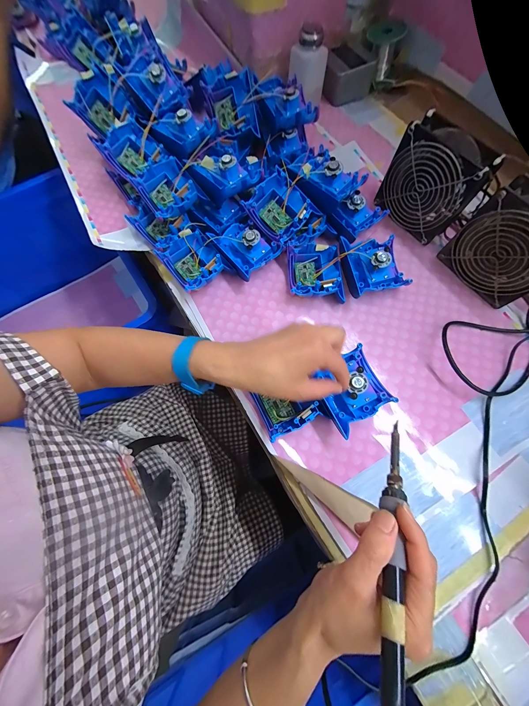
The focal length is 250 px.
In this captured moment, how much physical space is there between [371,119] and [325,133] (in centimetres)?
11.0

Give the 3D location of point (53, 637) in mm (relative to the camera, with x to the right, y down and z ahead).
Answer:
(-120, 162, 141)

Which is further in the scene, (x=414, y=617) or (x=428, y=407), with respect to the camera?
(x=428, y=407)

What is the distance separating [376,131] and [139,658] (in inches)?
31.29

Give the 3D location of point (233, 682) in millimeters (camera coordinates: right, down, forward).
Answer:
(-30, 323, 242)

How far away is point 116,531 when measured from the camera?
197 millimetres

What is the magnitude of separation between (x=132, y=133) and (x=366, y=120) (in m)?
0.444

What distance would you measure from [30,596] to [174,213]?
15.72 inches

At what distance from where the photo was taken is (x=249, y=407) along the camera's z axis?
1.071 feet

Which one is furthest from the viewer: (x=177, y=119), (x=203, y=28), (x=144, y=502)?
(x=203, y=28)

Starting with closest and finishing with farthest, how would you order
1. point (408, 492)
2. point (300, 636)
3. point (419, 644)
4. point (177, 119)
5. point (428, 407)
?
point (419, 644)
point (300, 636)
point (408, 492)
point (428, 407)
point (177, 119)

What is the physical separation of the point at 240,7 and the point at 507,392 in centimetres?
71.9

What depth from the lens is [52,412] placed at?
222 mm

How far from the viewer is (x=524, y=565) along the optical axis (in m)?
0.275

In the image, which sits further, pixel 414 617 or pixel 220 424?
pixel 220 424

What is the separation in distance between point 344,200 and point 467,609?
52.5 cm

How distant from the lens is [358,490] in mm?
293

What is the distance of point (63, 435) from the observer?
20.4cm

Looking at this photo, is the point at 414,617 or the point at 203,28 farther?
the point at 203,28

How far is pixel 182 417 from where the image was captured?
0.481 m

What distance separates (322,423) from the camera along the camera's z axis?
32.0cm

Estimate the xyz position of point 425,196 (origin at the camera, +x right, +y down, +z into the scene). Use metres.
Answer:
(0.230, -0.223, 0.353)

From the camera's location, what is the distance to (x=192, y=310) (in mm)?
374
